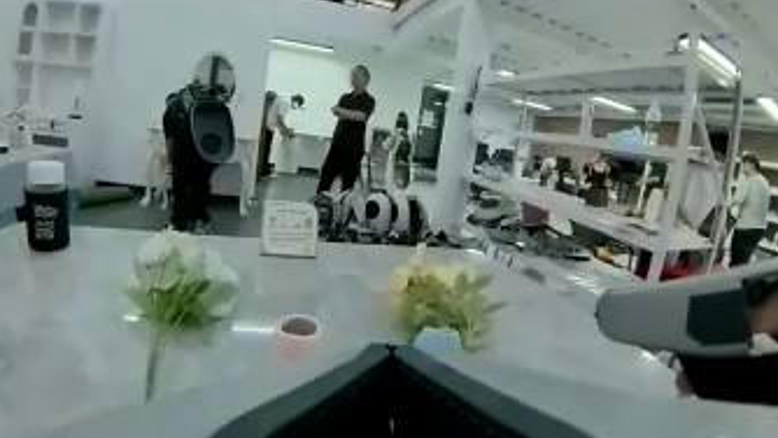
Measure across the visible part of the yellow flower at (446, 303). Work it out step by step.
Real size: about 15.8 cm
Opposite edges: (389, 286), (494, 318)
Size in pixels = sqrt((494 - 389)^2 + (318 - 286)^2) = 110 px
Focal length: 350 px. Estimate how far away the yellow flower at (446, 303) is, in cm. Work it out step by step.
Depth = focal length * real size / size in pixels = 350 * 15.8 / 110 = 50.3 cm
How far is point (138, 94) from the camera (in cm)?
296.9
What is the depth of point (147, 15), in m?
2.900
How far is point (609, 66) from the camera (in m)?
1.753
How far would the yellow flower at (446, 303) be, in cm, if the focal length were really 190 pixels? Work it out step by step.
Depth = focal length * real size / size in pixels = 190 * 15.8 / 110 = 27.3 cm
